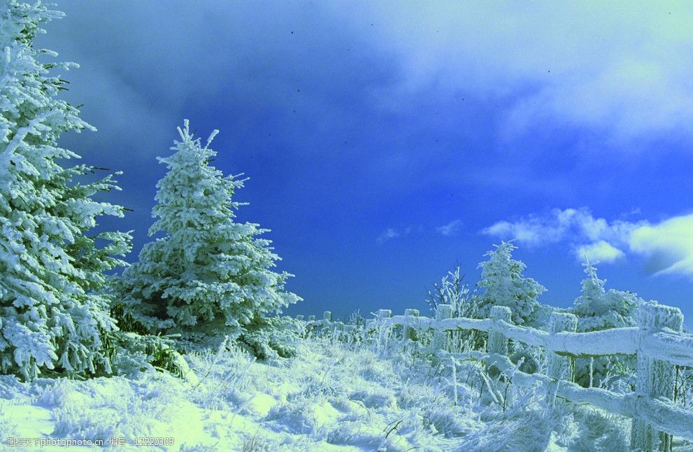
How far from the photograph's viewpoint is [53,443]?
11.4 ft

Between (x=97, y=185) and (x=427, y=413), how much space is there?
5185mm

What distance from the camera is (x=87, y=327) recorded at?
544 centimetres

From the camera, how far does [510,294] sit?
16.1 m

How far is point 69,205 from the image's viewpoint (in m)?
5.88

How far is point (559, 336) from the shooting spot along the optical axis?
614cm

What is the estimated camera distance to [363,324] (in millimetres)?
18578

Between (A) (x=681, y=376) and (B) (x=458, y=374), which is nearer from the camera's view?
(A) (x=681, y=376)

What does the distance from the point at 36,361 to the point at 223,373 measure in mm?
2439

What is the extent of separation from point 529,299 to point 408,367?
336 inches

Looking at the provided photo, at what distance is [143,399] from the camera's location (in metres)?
4.93

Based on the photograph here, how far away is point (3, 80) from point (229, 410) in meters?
4.64

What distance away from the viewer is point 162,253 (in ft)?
30.0

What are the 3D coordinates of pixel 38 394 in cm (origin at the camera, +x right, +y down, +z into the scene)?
(-312, 170, 464)

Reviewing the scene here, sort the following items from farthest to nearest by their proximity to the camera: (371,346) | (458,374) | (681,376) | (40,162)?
(371,346)
(458,374)
(681,376)
(40,162)

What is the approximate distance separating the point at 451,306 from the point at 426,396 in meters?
5.57

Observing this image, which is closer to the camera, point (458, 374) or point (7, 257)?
point (7, 257)

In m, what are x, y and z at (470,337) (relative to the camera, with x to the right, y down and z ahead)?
(3.14, 2.81, 11.56)

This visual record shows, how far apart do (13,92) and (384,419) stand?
577cm

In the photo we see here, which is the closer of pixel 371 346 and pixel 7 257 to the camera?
pixel 7 257

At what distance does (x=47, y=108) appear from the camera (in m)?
6.01

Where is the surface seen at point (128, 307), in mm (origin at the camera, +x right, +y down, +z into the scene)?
(-3945, 1473, 8297)

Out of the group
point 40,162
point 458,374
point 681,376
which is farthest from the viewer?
point 458,374
